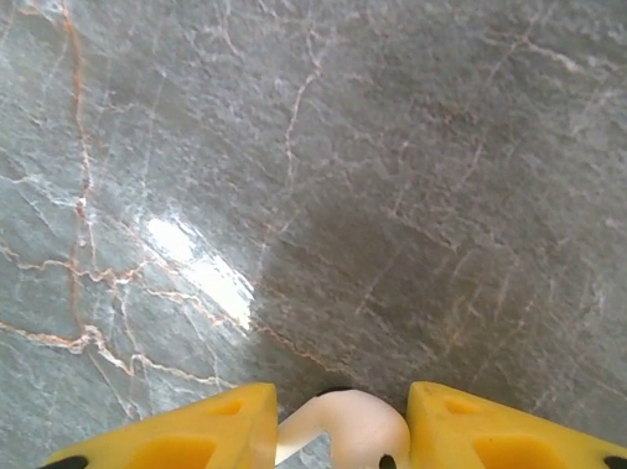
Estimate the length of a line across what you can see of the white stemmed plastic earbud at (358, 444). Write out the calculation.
True size ~ 2.4 cm
Opposite edges: (291, 415), (410, 467)
Apparent size = sqrt((410 - 291)**2 + (467 - 415)**2) = 130 px
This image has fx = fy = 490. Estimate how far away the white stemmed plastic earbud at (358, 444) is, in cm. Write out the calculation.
Distance from the camera = focal length * true size / apparent size = 490 * 2.4 / 130 = 9.0 cm
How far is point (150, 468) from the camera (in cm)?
6.9
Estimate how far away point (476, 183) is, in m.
0.08
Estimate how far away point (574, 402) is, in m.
0.09
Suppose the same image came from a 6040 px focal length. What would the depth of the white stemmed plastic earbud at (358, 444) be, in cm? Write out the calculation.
Distance from the camera = focal length * true size / apparent size = 6040 * 2.4 / 130 = 111.5 cm
